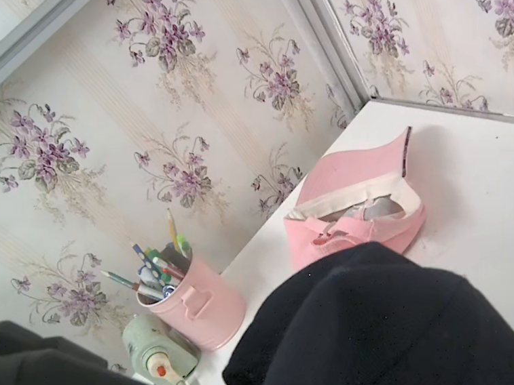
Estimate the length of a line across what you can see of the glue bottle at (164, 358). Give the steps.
Real span ≈ 10.2 cm
Edges: (125, 328), (188, 376)
Span in the image = √((188 - 125)² + (376 - 328)²) = 79 px
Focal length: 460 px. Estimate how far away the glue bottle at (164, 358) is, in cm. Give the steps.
Distance from the camera = focal length × real span / span in the image = 460 × 10.2 / 79 = 59.4 cm
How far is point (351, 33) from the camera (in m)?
0.749
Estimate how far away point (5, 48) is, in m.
0.528
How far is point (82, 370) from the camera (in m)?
0.126
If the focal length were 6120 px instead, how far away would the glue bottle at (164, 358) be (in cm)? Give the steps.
Distance from the camera = focal length × real span / span in the image = 6120 × 10.2 / 79 = 790.2 cm
